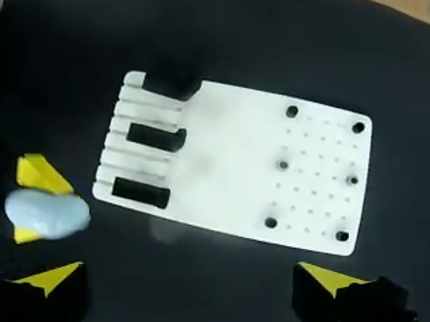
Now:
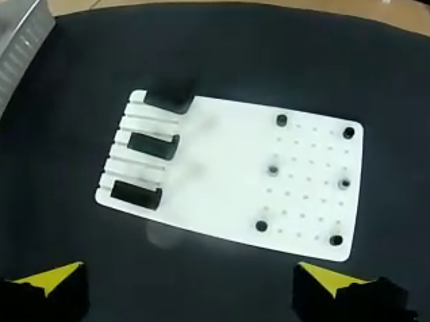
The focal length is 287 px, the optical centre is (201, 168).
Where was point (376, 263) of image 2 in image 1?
[379, 258]
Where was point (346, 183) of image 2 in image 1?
[354, 179]
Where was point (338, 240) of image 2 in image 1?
[344, 235]
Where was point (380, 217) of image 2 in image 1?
[383, 212]
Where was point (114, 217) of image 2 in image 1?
[115, 212]
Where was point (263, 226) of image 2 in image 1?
[272, 223]
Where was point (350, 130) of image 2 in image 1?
[360, 125]
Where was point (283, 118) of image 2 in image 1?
[293, 109]
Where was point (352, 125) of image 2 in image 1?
[362, 119]
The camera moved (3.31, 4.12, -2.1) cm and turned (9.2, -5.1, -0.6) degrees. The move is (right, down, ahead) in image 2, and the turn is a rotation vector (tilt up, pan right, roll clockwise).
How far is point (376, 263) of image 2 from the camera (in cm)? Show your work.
Match in image 1: (379, 258)
Lens distortion: too large to triangulate
Depth by eye ~ 25.4 cm
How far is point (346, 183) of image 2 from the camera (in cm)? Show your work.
Match in image 1: (354, 179)
Lens distortion: too large to triangulate
Depth by eye ~ 27.7 cm
